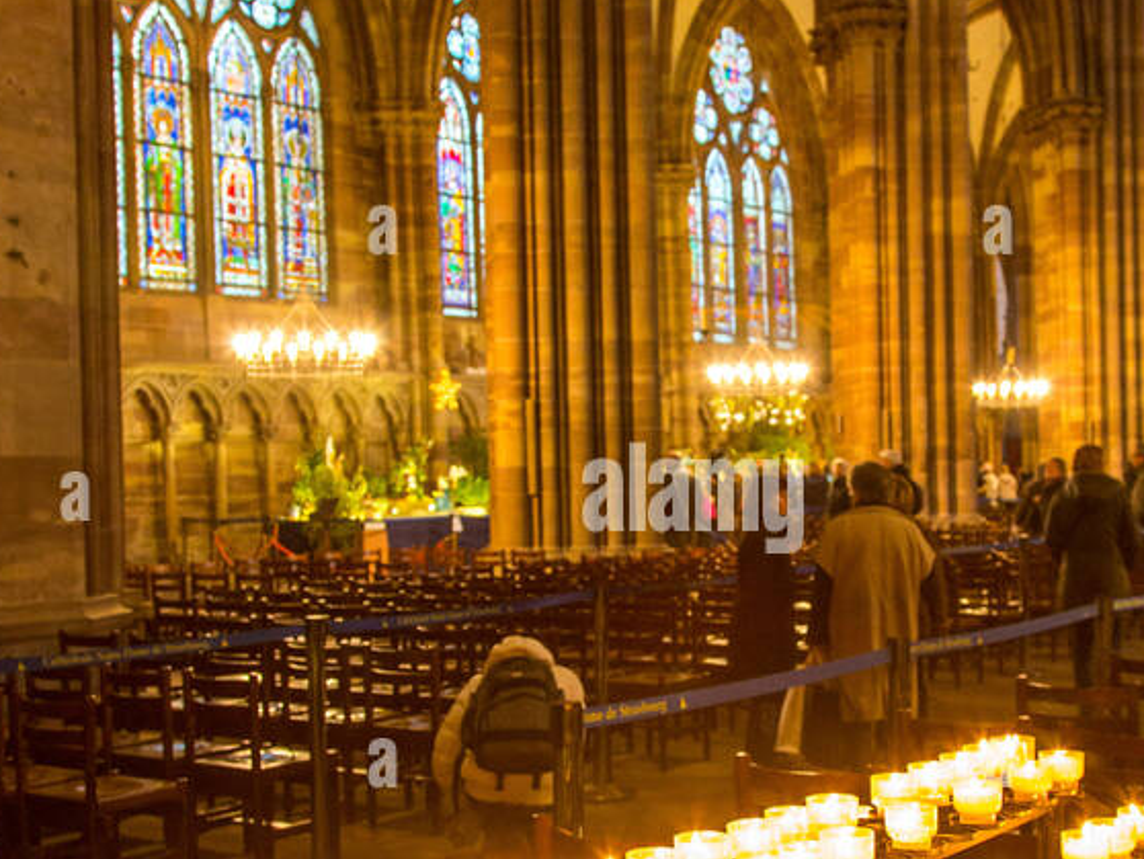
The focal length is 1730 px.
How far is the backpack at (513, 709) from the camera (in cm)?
503.1
